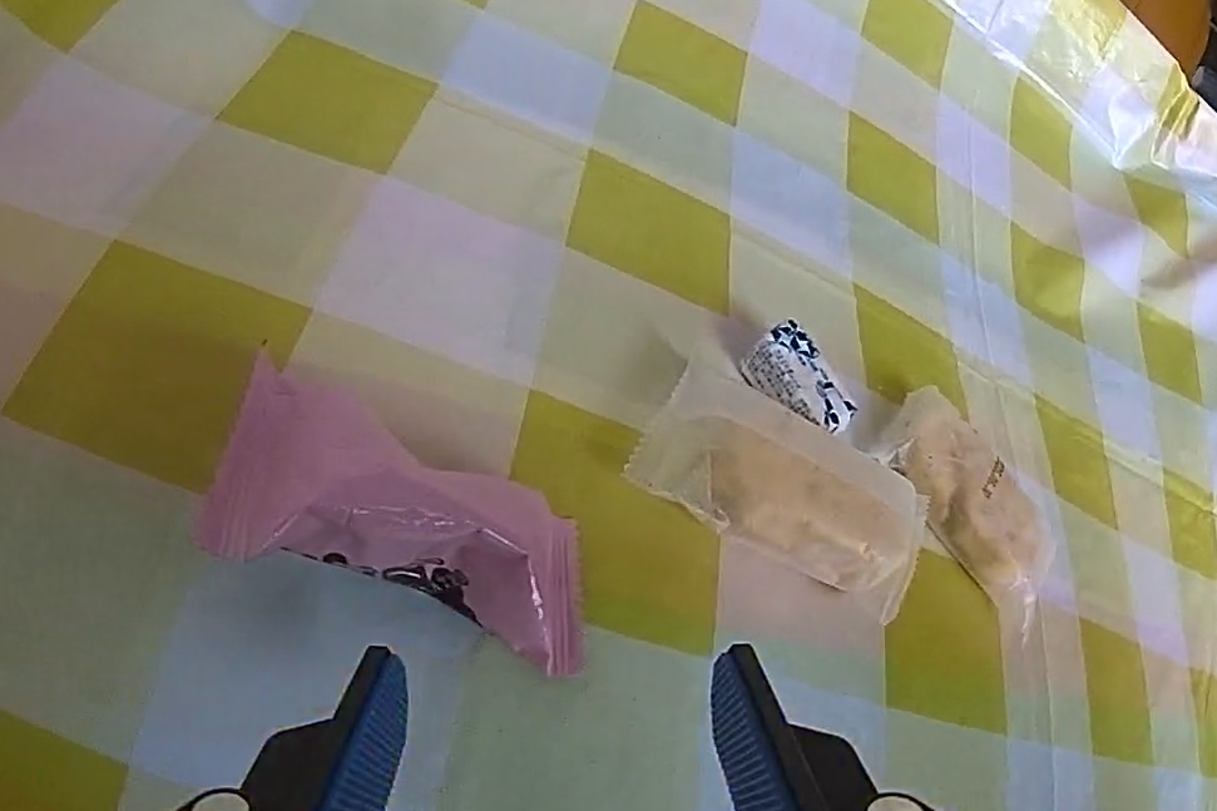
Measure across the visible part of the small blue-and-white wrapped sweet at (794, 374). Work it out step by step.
Actual span ≈ 3.6 cm
Endpoints: (760, 340), (848, 428)
Span in pixels = √((848 - 760)² + (428 - 340)²) = 124 px
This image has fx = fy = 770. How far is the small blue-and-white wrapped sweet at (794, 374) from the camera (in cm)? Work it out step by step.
Depth = focal length · actual span / span in pixels = 770 · 3.6 / 124 = 22.4 cm
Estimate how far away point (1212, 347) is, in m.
0.36
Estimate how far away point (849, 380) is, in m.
0.24
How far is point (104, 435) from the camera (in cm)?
14.1
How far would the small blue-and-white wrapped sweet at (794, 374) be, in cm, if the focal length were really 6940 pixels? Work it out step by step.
Depth = focal length · actual span / span in pixels = 6940 · 3.6 / 124 = 201.5 cm
